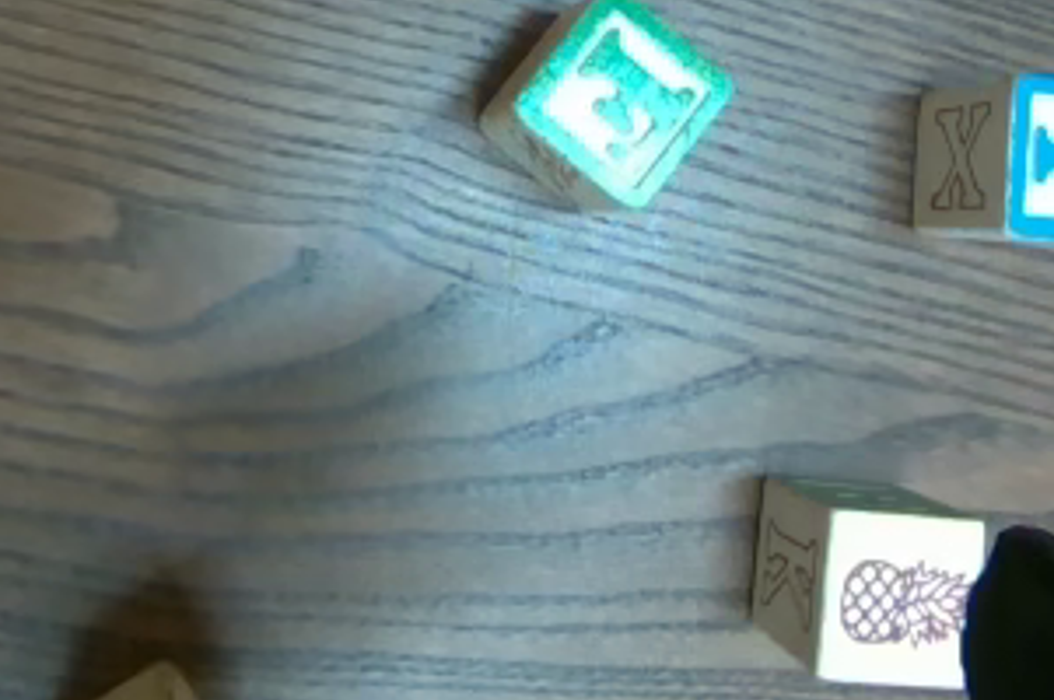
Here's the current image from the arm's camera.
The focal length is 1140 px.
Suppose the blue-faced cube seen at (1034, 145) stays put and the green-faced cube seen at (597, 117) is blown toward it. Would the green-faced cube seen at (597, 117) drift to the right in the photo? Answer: yes
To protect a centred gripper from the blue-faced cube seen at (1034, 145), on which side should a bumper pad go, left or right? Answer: right
